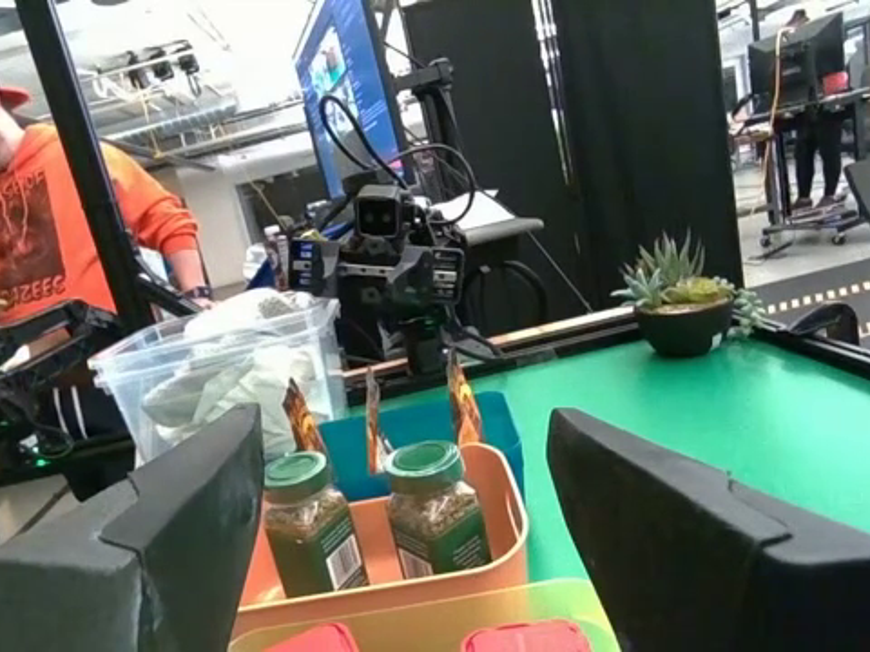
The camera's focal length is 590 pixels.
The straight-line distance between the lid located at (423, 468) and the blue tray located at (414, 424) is 22.0 cm.
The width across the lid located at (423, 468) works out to 4.1 cm.
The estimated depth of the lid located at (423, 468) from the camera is 32.3 cm.
